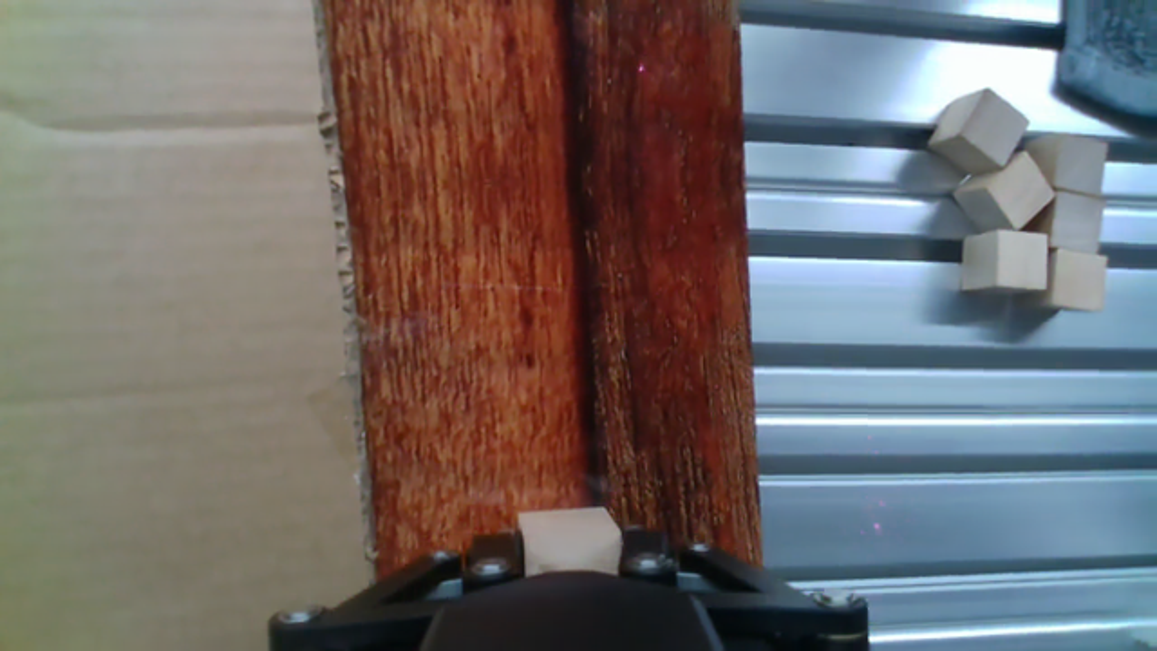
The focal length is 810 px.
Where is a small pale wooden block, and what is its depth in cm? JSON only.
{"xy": [1002, 198], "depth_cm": 28.2}
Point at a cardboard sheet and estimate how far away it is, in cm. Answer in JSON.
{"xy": [183, 512], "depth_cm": 24.7}
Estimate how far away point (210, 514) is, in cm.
24.8
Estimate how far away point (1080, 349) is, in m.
0.310
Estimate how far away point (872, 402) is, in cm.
29.6
